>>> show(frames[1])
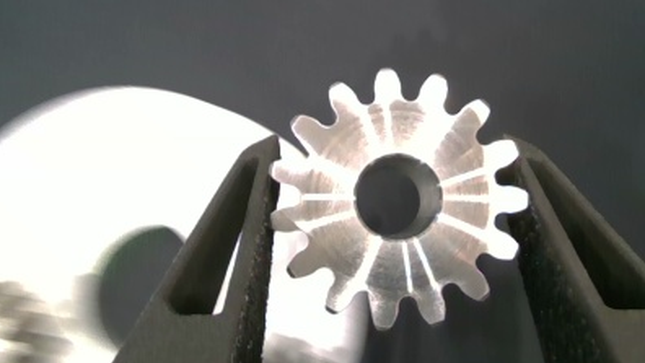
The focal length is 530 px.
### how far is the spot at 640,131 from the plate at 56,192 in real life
207 millimeters

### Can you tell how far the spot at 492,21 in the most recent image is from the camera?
187 millimeters

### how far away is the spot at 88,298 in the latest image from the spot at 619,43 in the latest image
209 millimeters

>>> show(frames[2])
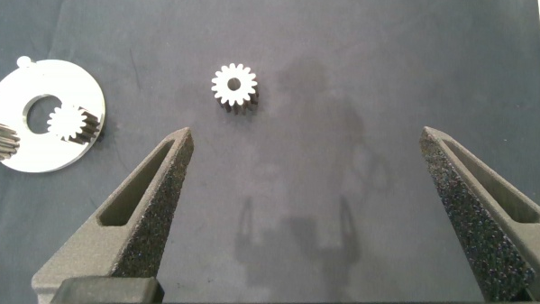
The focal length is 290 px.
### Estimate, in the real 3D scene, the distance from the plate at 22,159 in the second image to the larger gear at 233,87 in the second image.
256 millimeters

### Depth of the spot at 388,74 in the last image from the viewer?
355 millimeters

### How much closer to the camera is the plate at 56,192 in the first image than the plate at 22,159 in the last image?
159 millimeters

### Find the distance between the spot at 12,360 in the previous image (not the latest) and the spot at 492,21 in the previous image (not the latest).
192 millimeters

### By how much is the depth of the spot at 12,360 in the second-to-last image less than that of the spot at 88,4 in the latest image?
229 millimeters

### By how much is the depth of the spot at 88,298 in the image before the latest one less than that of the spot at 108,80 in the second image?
181 millimeters

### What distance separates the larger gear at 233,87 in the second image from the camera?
341 millimeters

